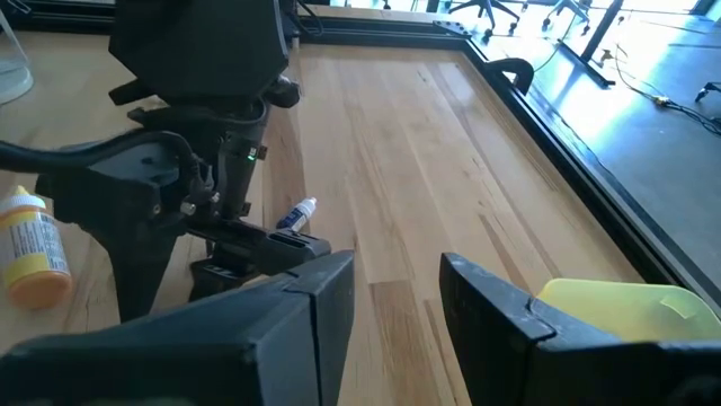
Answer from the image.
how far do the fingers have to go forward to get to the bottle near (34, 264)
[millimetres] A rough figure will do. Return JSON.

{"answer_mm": 126}

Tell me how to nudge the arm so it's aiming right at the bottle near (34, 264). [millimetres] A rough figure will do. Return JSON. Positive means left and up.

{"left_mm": 245, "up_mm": -74}

